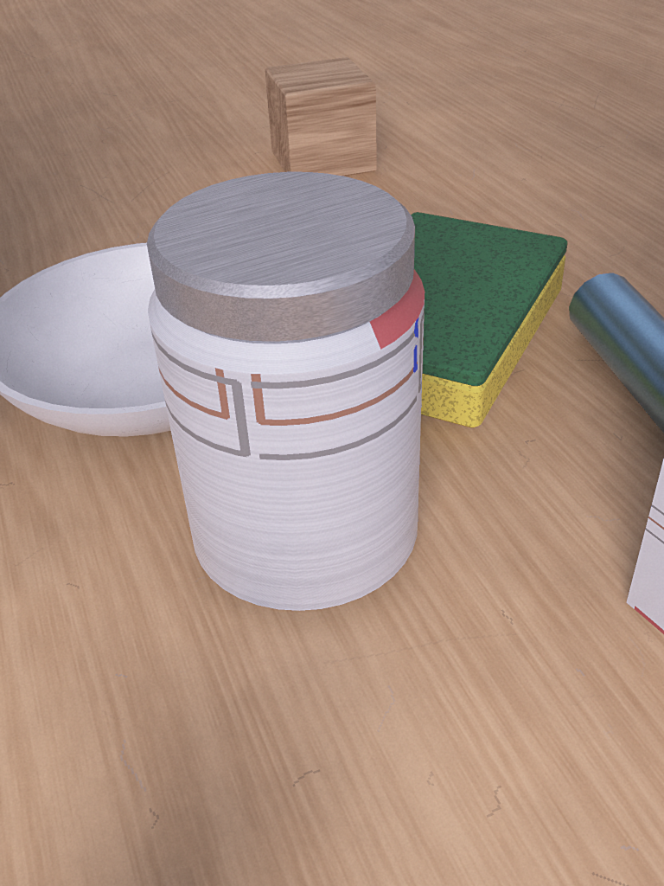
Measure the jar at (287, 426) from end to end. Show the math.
Actual size ≈ 12.0 cm
Edge pixels: (284, 172), (290, 609)
Size in pixels = √((290 - 284)² + (609 - 172)²) = 437 px
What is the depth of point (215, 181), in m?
0.504
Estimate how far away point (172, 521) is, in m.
0.292
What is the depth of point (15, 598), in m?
0.269
